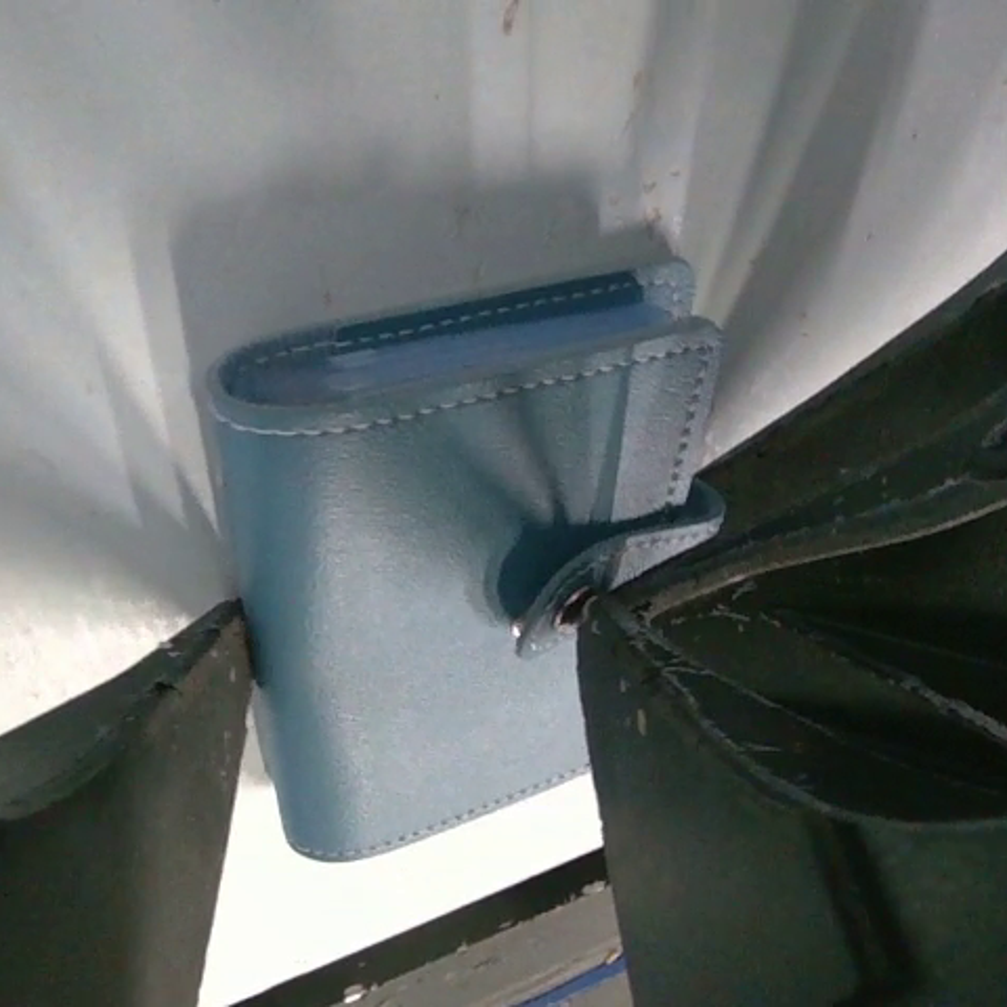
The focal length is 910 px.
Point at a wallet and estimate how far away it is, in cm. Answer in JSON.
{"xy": [460, 441], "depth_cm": 12.4}
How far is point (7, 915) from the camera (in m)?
0.061
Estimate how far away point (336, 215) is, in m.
0.117
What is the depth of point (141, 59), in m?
0.098
